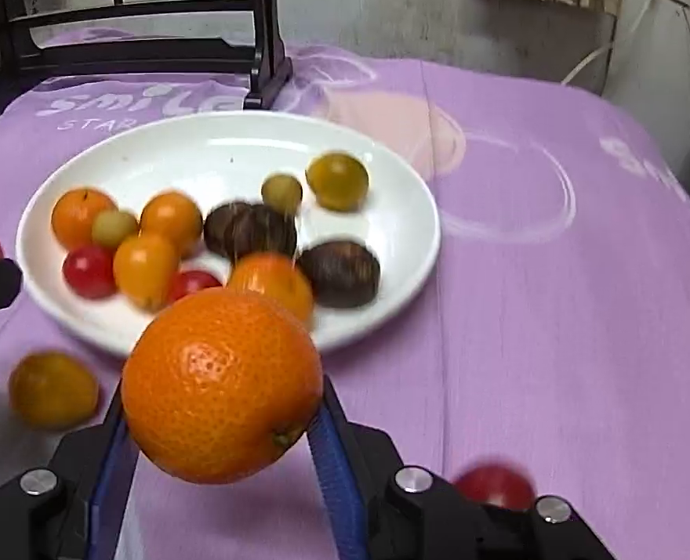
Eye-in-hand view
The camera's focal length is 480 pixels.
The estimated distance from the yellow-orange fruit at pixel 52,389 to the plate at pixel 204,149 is 24 centimetres.
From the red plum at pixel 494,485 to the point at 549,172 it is 29 centimetres.
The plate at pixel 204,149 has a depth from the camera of 36 centimetres.
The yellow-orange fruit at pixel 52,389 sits 17 centimetres from the camera.
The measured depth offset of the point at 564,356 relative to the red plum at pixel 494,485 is 8 centimetres.
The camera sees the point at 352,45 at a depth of 102 centimetres.
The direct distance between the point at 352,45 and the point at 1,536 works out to 113 centimetres.
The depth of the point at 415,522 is 7 centimetres.
